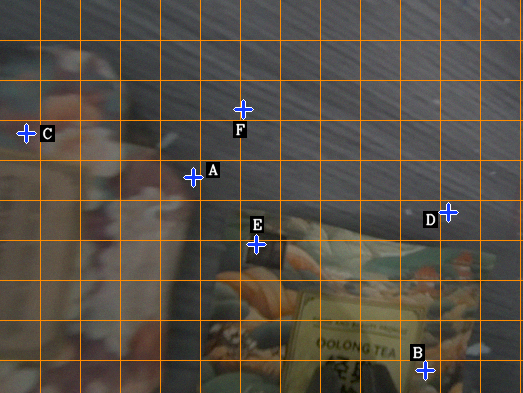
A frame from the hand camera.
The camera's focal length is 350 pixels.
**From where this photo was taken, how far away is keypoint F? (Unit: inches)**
roughly 3.4 inches

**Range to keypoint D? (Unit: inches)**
roughly 3.9 inches

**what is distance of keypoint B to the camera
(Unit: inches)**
roughly 3.7 inches

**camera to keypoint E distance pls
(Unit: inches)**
roughly 3.5 inches

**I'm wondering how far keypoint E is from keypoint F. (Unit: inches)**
roughly 1.2 inches

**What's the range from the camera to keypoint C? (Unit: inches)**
roughly 3.0 inches

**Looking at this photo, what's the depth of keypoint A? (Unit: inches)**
roughly 3.4 inches

